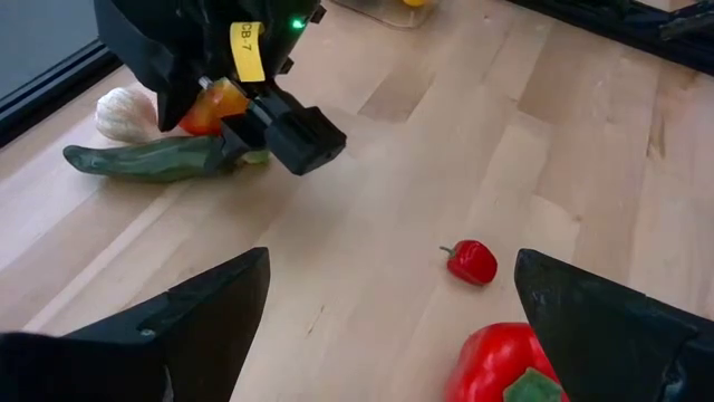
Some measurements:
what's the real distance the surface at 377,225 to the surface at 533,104 about 0.238 meters
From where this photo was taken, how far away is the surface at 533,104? about 0.397 meters
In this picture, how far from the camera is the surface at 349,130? about 0.356 meters
